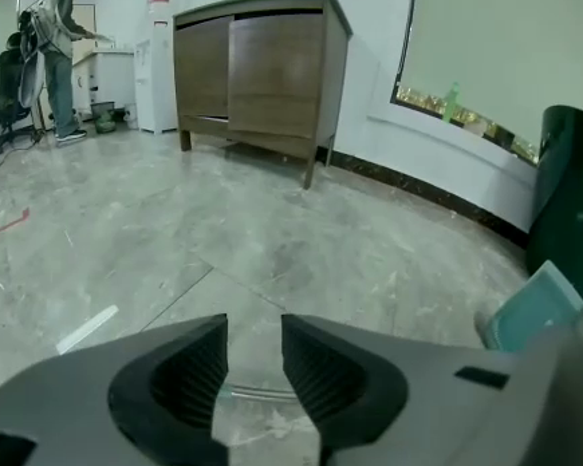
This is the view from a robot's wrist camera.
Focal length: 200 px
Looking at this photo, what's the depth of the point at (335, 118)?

about 102.9 cm

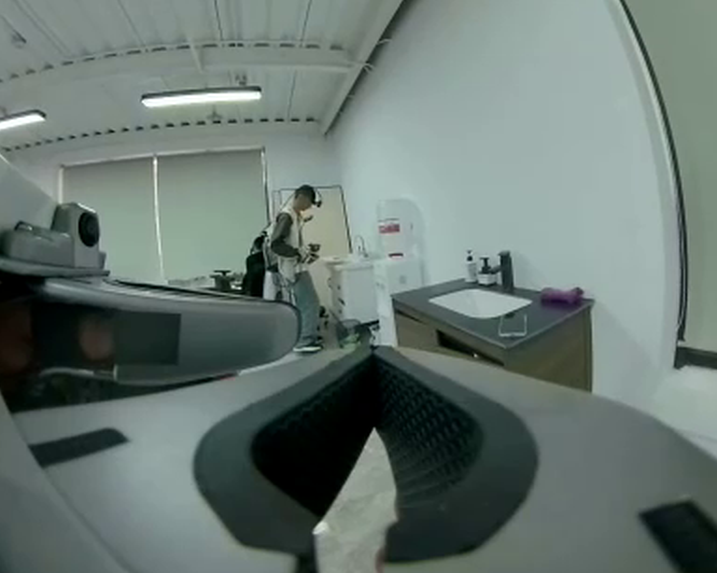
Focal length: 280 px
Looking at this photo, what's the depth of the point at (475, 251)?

about 153.2 cm

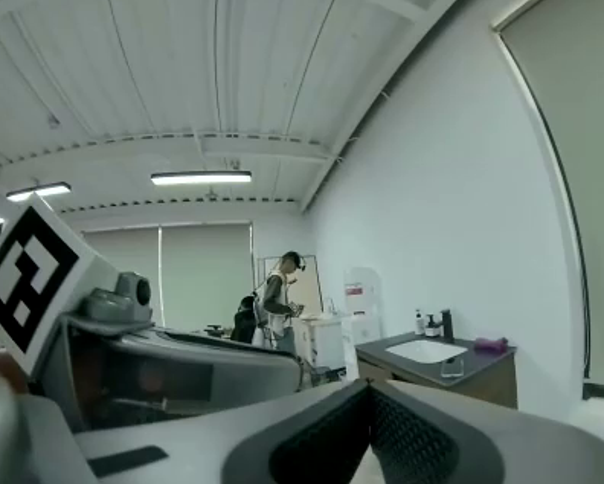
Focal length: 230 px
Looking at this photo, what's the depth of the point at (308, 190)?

about 418.7 cm

